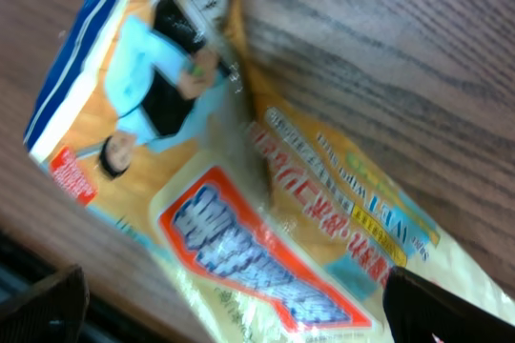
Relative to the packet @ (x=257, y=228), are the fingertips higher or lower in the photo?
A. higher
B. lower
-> B
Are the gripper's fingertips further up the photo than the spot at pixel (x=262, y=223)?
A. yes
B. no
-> B
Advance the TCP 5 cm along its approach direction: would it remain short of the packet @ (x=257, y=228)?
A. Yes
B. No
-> B
